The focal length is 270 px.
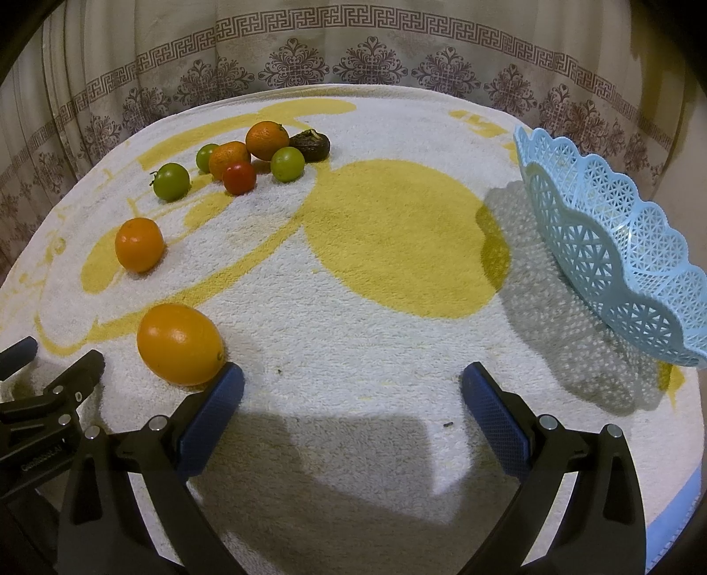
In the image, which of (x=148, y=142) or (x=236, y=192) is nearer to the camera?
(x=236, y=192)

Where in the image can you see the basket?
(619, 248)

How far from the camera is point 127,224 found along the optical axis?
136mm

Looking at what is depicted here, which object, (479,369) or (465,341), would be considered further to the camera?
(465,341)

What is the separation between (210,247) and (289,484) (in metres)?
0.14

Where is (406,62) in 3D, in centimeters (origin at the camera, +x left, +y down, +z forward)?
(-11.1, -45.4, 39.1)

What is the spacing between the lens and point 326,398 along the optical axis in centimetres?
10.6

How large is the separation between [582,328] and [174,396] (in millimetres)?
217

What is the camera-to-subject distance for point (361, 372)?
0.11 meters

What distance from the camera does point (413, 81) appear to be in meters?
0.43

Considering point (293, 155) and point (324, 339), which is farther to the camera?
point (293, 155)

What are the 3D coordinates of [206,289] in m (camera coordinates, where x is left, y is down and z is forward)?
(0.082, 0.000, 0.139)

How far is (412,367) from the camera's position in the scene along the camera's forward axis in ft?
0.37

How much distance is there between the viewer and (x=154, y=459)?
45 mm

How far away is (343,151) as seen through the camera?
0.760 feet

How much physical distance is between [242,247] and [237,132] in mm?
212

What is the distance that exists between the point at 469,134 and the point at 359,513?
347mm

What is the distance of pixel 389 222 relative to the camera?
0.17 metres
